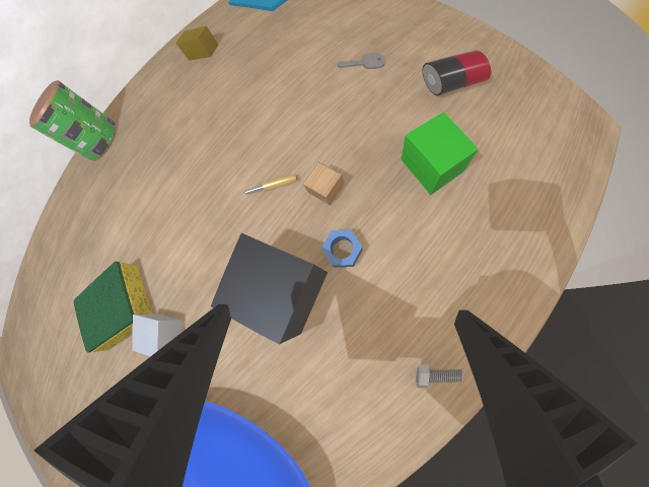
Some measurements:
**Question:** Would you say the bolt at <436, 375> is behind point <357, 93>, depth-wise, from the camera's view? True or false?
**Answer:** false

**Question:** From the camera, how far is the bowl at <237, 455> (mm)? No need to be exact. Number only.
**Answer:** 193

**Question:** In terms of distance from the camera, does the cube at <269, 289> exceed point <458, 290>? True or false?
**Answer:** false

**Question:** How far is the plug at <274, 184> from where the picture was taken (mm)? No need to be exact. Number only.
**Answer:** 230

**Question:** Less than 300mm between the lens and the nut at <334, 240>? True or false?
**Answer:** true

